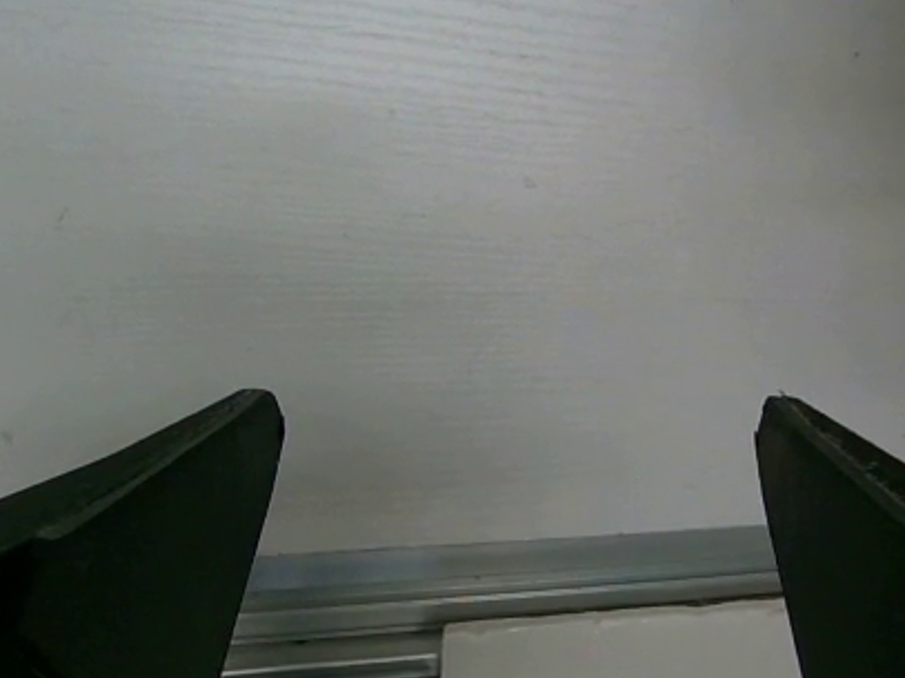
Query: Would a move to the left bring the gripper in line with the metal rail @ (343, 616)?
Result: Yes.
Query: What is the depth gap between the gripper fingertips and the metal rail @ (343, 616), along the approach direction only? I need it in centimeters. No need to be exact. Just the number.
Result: 3
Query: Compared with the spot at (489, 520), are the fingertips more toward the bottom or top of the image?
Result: Top.
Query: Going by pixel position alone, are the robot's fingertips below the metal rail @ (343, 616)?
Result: No.
